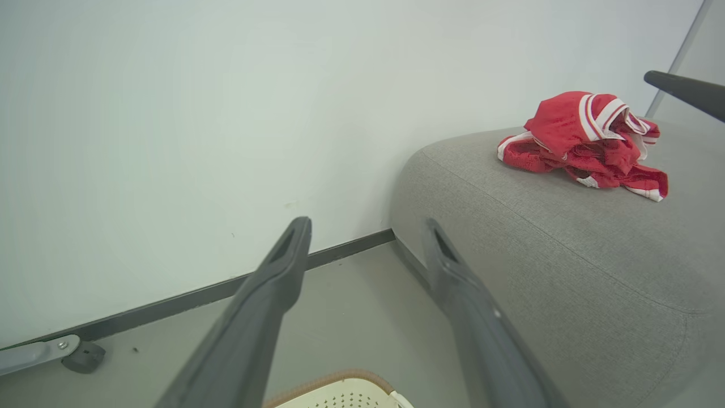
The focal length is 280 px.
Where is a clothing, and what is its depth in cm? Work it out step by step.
Pixel: (583, 139)
Edge pixels: (580, 182), (598, 94)
Apparent size = √((598 − 580)² + (182 − 94)²) = 90 px
Real size ≈ 13.9 cm
Distance = focal length × real size / apparent size = 280 × 13.9 / 90 = 43.2 cm
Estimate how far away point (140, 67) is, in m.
0.371
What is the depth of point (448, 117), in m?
0.693
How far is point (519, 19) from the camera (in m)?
0.628
